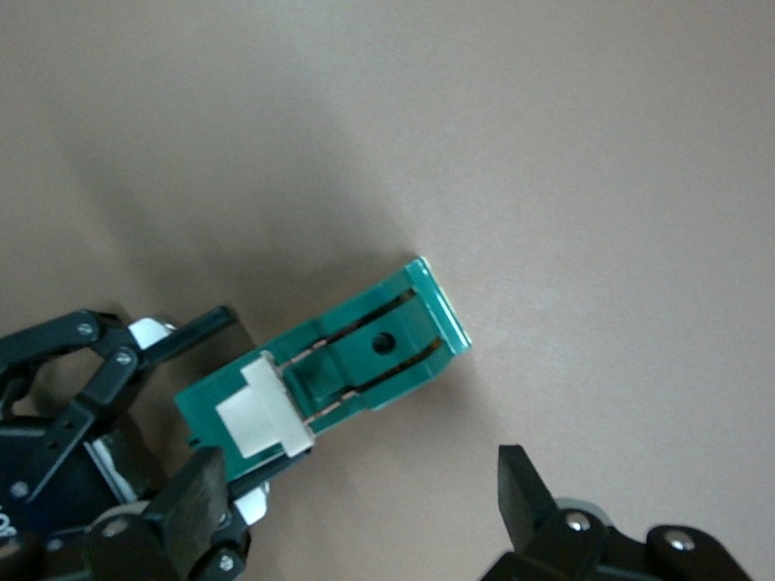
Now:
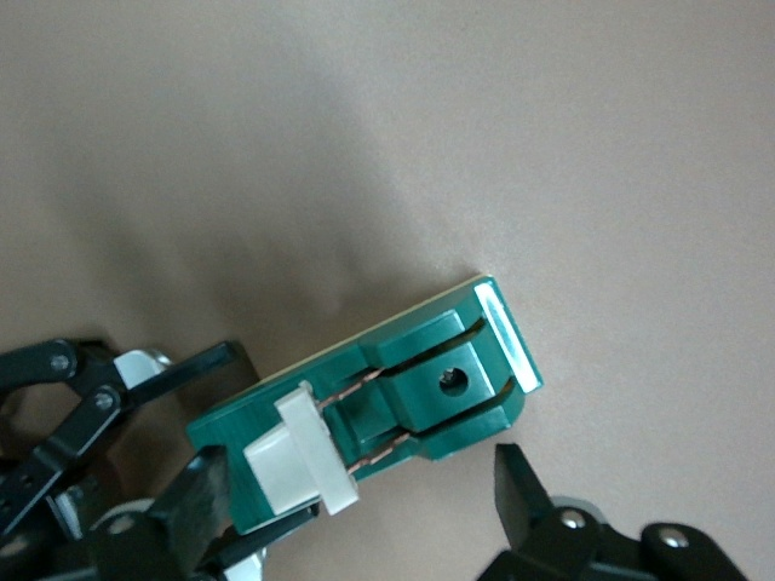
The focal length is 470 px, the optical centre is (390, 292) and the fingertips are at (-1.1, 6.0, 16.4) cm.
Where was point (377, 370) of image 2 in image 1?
[325, 339]
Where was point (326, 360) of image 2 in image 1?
[289, 332]
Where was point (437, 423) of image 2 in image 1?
[372, 378]
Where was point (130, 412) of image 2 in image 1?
[145, 369]
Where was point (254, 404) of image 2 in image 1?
[230, 372]
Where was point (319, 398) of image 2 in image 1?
[278, 364]
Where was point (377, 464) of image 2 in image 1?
[328, 416]
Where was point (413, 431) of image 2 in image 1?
[356, 388]
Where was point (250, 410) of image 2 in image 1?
[225, 378]
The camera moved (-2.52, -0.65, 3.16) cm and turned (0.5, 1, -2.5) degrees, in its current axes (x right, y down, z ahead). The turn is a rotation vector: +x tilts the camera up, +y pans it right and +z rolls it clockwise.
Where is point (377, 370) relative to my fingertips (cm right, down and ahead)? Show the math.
Same point in image 1: (325, 339)
Lens distortion: small
Corrected for the turn = (325, 339) rotated by (-0.5, -1, 2.5) degrees = (314, 340)
Disparity in x = 314 - 377 = -63 px
Pixels from centre = 314 - 390 = -76 px
Depth = (focal length × move right - pixels from centre × move ahead) / disparity = (470 × (-2.52) - (-76) × 3.16) / (-63) = (-1184.4 - (-240.16)) / (-63) = -944.24 / (-63) = 15.0 cm
Right of the camera = (x - centre x) × depth / focal length = (377 - 390) × 15.0 / 470 = -0.4 cm
Down from the camera = (y - centre y) × depth / focal length = (370 - 292) × 15.0 / 470 = 2.5 cm
From the fingertips = (right, down, depth) - fingertips = (-0.4, 2.5, 15.0) - (-1.1, 6.0, 16.4) = (0.7, -3.5, -1.4) cm
Between the fingers? no
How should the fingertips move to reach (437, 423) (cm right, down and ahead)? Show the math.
Same point in image 1: (372, 378)
Lens distortion: small
Corrected for the turn = (372, 378) rotated by (-0.5, -1, 2.5) degrees = (360, 381)
Disparity in x = 360 - 437 = -77 px
Pixels from centre = 360 - 390 = -30 px
Depth = (focal length × move right - pixels from centre × move ahead) / disparity = (470 × (-2.52) - (-30) × 3.16) / (-77) = (-1184.4 - (-94.8)) / (-77) = -1089.6 / (-77) = 14.2 cm
Right of the camera = (x - centre x) × depth / focal length = (437 - 390) × 14.2 / 470 = 1.4 cm
Down from the camera = (y - centre y) × depth / focal length = (423 - 292) × 14.2 / 470 = 4.0 cm
From the fingertips = (right, down, depth) - fingertips = (1.4, 4.0, 14.2) - (-1.1, 6.0, 16.4) = (2.5, -2.0, -2.2) cm
Between the fingers? no
